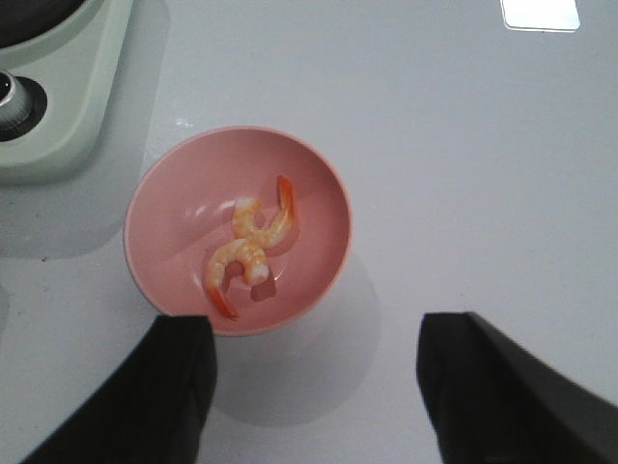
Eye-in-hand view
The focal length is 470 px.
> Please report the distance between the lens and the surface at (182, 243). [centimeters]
about 31.9 centimeters
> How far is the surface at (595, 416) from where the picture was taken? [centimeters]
about 7.3 centimeters
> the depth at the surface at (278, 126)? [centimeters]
about 38.3 centimeters
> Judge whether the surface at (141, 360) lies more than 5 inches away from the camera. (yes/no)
no
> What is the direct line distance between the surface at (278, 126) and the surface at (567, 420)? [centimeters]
about 33.4 centimeters
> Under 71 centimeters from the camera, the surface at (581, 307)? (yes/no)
yes
